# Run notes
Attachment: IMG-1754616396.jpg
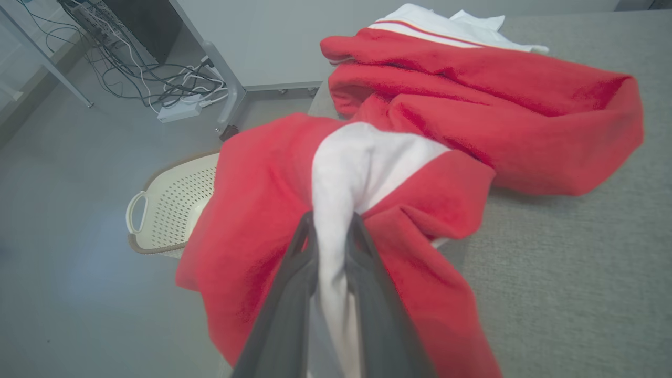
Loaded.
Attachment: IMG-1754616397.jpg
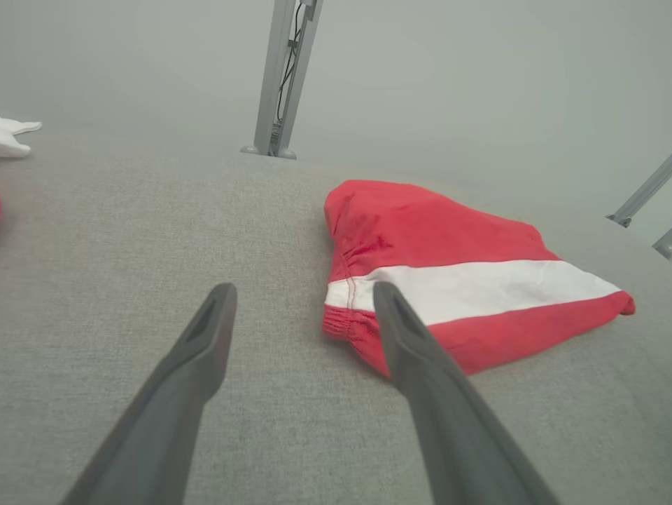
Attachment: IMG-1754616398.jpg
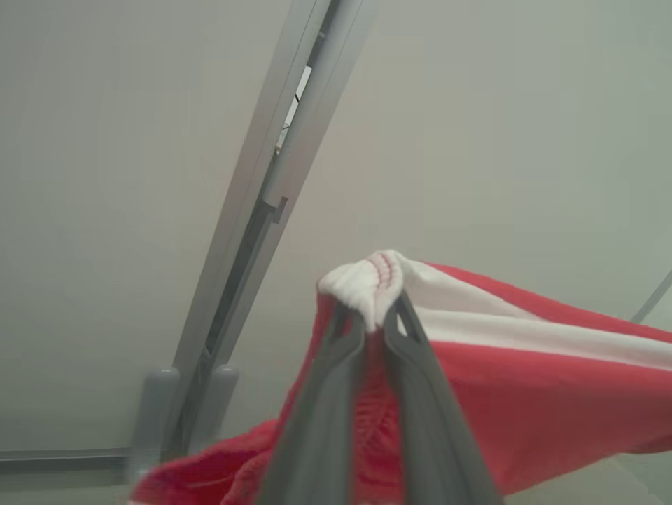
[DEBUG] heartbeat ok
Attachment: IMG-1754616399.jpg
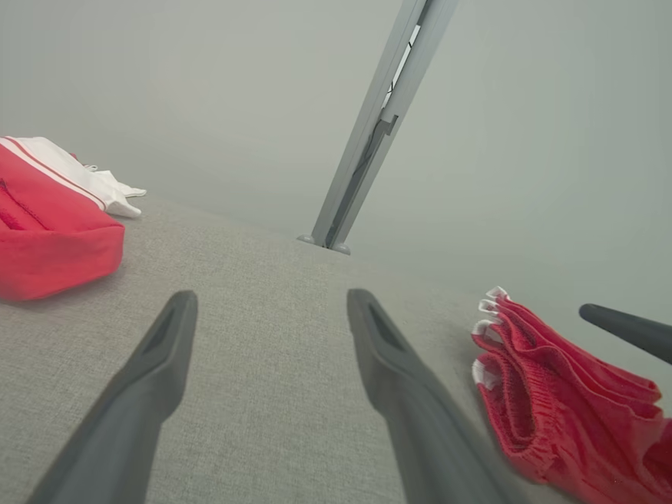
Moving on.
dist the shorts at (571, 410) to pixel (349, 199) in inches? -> 20.0
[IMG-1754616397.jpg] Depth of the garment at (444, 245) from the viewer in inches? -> 9.6
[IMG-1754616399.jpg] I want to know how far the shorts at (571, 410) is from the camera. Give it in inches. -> 10.7
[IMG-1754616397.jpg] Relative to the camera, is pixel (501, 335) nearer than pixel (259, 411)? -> no
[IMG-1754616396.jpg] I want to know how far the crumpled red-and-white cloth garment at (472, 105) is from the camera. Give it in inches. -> 6.2
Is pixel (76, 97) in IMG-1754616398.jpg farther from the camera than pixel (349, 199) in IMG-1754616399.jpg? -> no
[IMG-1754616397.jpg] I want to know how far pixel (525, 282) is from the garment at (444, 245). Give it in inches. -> 2.8
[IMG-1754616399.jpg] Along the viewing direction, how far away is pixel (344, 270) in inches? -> 16.3
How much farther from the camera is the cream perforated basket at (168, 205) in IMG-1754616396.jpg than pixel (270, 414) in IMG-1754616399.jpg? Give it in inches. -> 16.9
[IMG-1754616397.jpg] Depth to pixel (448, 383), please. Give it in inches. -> 2.7
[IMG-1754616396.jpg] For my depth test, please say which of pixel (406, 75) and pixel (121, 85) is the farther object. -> pixel (121, 85)
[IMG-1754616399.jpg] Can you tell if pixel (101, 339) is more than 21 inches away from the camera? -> no
